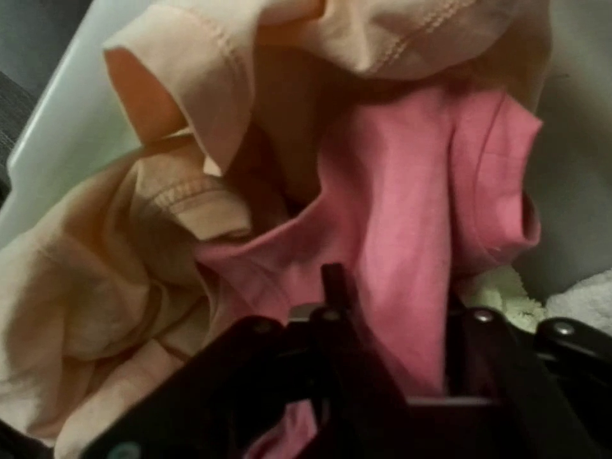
Prompt: Please compute the straight-line distance between the pink garment at pixel column 407, row 190 and the spot at pixel column 237, row 18. Use a full sentence.
Response: The vector from the pink garment at pixel column 407, row 190 to the spot at pixel column 237, row 18 has a length of 68 millimeters.

Prompt: I'd like the distance from the camera to the pink garment at pixel column 407, row 190. Use a full sentence.
Response: The camera sees the pink garment at pixel column 407, row 190 at a depth of 139 millimeters.

Prompt: The spot at pixel column 26, row 289 vs the spot at pixel column 384, row 53, which is nearer the lens? Use a full sentence.
Response: Of the two, the spot at pixel column 26, row 289 and the spot at pixel column 384, row 53, the one nearest the camera is the spot at pixel column 384, row 53.

Prompt: Looking at this photo, what's the depth of the spot at pixel column 237, row 18? Use a full sentence.
Response: In this image, the depth of the spot at pixel column 237, row 18 is roughly 102 millimeters.

Prompt: how far apart the spot at pixel column 134, row 171 and the spot at pixel column 405, row 27
Use a full sentence.
Response: Measured point to point, the spot at pixel column 134, row 171 and the spot at pixel column 405, row 27 are 95 millimeters apart.

Prompt: does the spot at pixel column 405, row 27 sit closer to the lens than the spot at pixel column 134, row 171 does
Write 1 for yes and 0 for no.
Response: 1

